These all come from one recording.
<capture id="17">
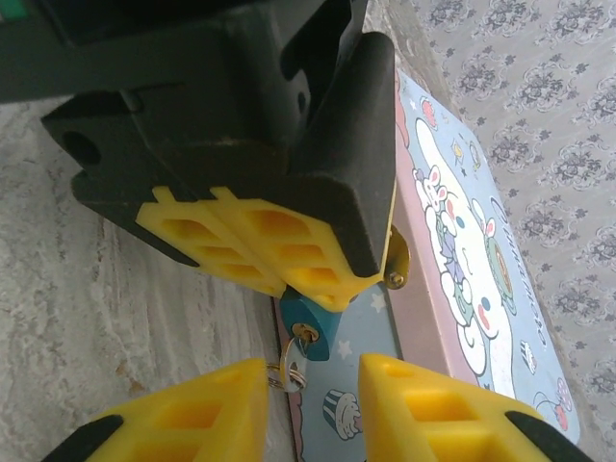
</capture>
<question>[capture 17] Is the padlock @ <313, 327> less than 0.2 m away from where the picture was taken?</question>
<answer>Yes.</answer>
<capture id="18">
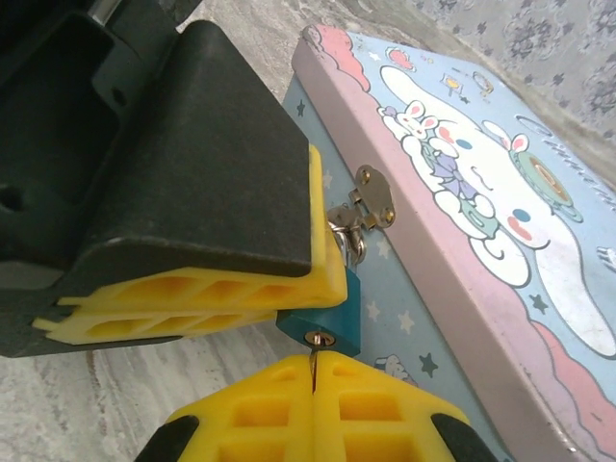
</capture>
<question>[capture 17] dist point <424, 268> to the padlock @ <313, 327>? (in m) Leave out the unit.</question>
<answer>0.042</answer>
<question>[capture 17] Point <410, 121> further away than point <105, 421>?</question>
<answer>Yes.</answer>
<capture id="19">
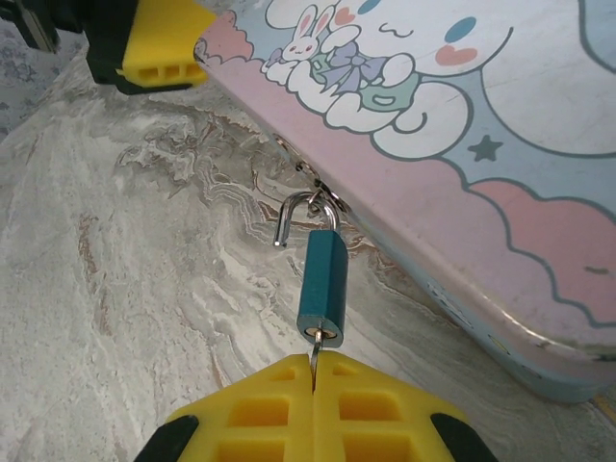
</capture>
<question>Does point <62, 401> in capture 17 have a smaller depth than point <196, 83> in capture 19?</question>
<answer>Yes.</answer>
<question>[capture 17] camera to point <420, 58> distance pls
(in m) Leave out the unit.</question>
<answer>0.482</answer>
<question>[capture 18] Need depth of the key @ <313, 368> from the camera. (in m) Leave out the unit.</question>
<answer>0.083</answer>
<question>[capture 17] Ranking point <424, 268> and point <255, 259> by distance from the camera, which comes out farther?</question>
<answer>point <424, 268></answer>
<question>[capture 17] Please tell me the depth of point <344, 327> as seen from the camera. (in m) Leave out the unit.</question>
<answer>0.138</answer>
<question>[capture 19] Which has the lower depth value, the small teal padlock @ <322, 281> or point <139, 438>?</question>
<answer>small teal padlock @ <322, 281></answer>
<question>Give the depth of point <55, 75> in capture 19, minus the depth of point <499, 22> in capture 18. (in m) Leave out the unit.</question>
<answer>0.114</answer>
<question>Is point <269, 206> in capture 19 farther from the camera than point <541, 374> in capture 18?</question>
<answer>Yes.</answer>
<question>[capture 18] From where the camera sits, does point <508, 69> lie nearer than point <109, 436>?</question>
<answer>No.</answer>
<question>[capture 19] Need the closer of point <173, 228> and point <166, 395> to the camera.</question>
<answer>point <166, 395></answer>
